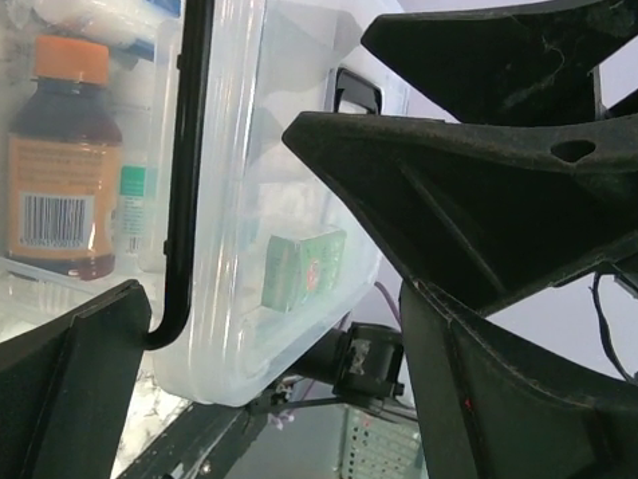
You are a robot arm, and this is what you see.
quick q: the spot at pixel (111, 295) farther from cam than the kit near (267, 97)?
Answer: Nope.
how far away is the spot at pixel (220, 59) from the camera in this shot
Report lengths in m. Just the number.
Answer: 0.139
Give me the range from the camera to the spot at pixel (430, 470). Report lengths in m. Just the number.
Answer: 0.122
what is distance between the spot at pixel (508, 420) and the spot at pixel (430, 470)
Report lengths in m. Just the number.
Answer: 0.052
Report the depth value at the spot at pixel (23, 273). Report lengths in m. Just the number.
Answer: 0.229
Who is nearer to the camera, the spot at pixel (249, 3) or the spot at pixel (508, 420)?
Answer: spot at pixel (508, 420)
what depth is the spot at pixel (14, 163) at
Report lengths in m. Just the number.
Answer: 0.204
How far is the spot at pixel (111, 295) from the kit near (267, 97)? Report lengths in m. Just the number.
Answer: 0.071
